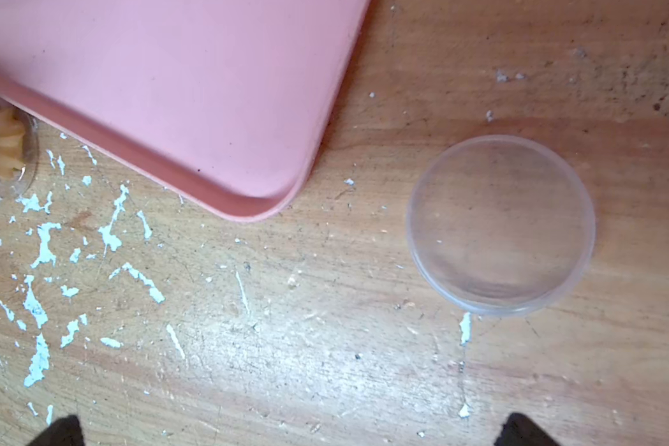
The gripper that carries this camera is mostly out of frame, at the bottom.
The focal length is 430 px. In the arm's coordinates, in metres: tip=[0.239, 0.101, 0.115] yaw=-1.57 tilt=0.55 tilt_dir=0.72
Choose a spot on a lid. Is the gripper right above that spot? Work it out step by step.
Lid: at (502, 208)
Spot straight below the gripper: (381, 305)
Gap right in the picture ≈ 0.047 m
Gap up in the picture ≈ 0.042 m
Picture right, in the arm's axes = (cos(yaw), sin(yaw)) = (cos(-1.57), sin(-1.57)) = (0.001, -1.000)
Picture up, in the arm's axes = (-sin(yaw), cos(yaw)) = (1.000, 0.001)
Move = gap right × picture right + gap up × picture up = 0.047 × (0.001, -1.000) + 0.042 × (1.000, 0.001) = (0.042, -0.047) m
New position = tip + move = (0.239, 0.101) + (0.042, -0.047) = (0.281, 0.054) m
Distance to move = √(0.042² + (-0.047)²) = 0.063 m
Lined up (within 0.02 m)? 0.063 ≥ 0.02, so no
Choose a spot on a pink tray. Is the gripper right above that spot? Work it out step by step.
Pink tray: at (175, 51)
Spot straight below the gripper: (381, 305)
Gap right in the picture ≈ -0.106 m
Gap up in the picture ≈ 0.111 m
Picture right, in the arm's axes = (cos(yaw), sin(yaw)) = (cos(-1.57), sin(-1.57)) = (0.001, -1.000)
Picture up, in the arm's axes = (-sin(yaw), cos(yaw)) = (1.000, 0.001)
Move = gap right × picture right + gap up × picture up = -0.106 × (0.001, -1.000) + 0.111 × (1.000, 0.001) = (0.111, 0.106) m
New position = tip + move = (0.239, 0.101) + (0.111, 0.106) = (0.350, 0.207) m
Distance to move = √(0.111² + 0.106²) = 0.153 m
Lined up (within 0.02 m)? 0.153 ≥ 0.02, so no
